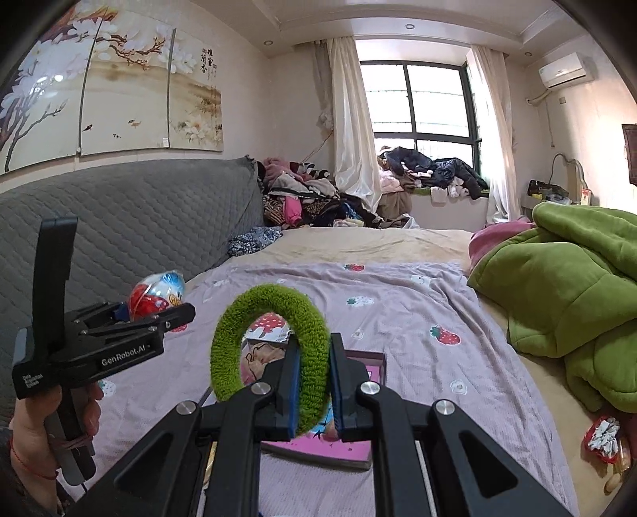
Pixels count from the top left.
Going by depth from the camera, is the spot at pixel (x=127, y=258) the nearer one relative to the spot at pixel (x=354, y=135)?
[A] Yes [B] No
[A] Yes
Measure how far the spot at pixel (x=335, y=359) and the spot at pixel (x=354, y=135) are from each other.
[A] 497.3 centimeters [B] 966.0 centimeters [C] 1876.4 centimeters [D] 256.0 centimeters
[D] 256.0 centimeters
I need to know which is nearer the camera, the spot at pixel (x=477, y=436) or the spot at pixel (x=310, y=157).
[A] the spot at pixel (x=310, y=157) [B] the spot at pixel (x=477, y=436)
[B] the spot at pixel (x=477, y=436)
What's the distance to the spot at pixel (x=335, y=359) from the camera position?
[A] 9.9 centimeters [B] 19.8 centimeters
[A] 9.9 centimeters
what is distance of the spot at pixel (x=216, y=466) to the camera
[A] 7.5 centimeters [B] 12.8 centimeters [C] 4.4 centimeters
[C] 4.4 centimeters
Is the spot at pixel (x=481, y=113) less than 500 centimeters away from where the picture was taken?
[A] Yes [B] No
[A] Yes
